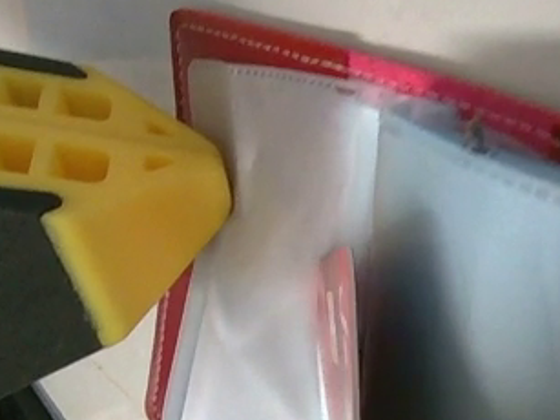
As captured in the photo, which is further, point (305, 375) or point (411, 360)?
point (305, 375)

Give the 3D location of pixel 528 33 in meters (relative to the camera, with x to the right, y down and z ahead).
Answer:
(0.031, -0.022, 0.089)

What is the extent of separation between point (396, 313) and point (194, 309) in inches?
2.96

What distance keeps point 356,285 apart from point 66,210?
49mm

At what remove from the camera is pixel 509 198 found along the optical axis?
0.080m

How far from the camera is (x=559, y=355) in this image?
7.6 cm

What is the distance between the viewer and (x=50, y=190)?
124 mm

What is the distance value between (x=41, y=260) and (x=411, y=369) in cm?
6.6

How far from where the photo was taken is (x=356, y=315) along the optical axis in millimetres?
102

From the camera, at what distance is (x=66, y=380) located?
0.308m

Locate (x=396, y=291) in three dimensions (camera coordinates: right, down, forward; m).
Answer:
(0.017, 0.012, 0.101)

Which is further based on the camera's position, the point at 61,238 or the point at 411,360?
the point at 61,238

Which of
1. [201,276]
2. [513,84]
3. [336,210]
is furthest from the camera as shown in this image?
[201,276]

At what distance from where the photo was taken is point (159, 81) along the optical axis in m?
0.180

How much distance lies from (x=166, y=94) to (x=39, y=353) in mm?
69

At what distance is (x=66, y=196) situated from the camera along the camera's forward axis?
0.407 feet

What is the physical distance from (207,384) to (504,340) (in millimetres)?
97

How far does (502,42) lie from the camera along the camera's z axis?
0.304 feet

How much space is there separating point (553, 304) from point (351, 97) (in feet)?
0.163

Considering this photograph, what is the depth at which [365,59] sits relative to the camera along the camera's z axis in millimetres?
114

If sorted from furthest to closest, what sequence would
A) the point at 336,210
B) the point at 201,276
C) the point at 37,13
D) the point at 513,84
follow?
the point at 37,13
the point at 201,276
the point at 336,210
the point at 513,84

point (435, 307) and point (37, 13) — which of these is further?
point (37, 13)

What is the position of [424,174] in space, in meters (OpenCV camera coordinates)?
(0.019, -0.005, 0.094)
